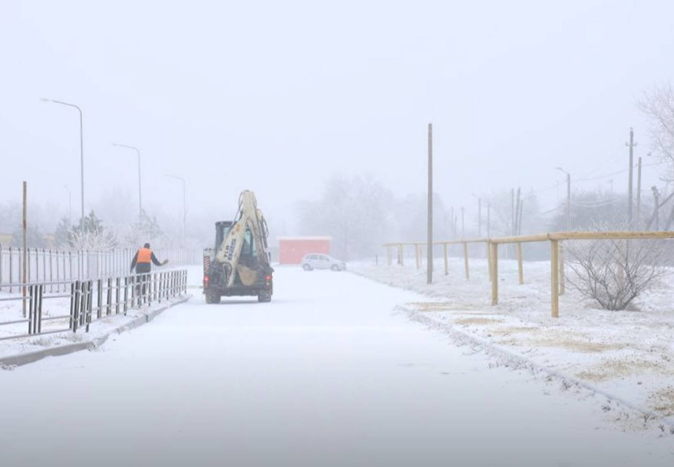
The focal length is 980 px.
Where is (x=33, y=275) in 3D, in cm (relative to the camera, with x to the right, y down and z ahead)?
(-1314, 182, 4252)

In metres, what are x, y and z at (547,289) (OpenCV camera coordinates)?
(6.59, 1.76, 30.74)

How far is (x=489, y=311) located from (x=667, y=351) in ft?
31.1

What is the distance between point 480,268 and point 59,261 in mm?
21122

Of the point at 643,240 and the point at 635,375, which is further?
the point at 643,240

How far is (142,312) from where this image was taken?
23.0m

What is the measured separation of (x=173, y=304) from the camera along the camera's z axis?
29.2m

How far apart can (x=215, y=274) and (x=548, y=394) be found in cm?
2083

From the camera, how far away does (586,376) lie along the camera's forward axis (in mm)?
10775

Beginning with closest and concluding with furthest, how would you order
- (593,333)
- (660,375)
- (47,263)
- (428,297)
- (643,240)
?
(660,375) → (593,333) → (643,240) → (428,297) → (47,263)

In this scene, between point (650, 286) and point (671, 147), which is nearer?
point (650, 286)

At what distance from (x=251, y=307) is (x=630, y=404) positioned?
1990 cm

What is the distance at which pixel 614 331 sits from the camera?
54.2 ft

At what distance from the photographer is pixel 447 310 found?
23197 mm

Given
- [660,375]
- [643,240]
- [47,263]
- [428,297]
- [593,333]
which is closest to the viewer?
[660,375]

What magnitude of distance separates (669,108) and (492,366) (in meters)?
41.3

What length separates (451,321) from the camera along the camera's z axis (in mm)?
19526

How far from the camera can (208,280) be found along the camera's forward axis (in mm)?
30506

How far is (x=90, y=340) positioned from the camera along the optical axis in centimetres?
1581

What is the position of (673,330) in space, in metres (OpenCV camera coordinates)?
(5.86, 1.68, 17.11)

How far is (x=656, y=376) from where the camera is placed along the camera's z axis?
34.9 feet

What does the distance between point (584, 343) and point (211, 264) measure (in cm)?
1796

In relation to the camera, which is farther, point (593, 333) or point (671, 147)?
point (671, 147)
